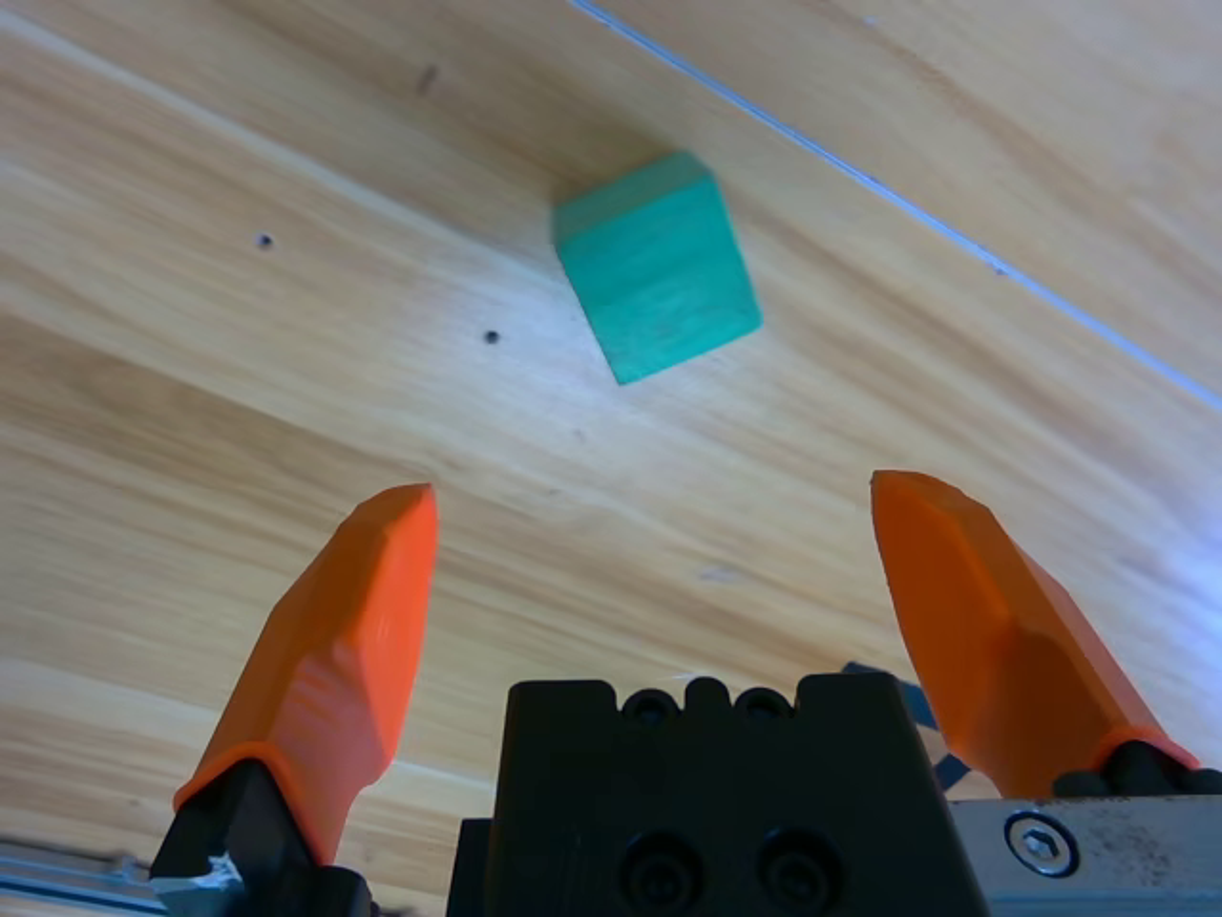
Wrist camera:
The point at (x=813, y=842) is 7.1 inches above the table.
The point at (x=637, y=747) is 6.7 inches above the table.
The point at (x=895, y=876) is 7.3 inches above the table.
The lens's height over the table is 8.5 inches.
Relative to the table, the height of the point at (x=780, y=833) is 7.1 inches.
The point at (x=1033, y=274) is 0.0 inches above the table.
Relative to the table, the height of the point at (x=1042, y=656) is 6.1 inches.
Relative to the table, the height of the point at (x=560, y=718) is 6.5 inches.
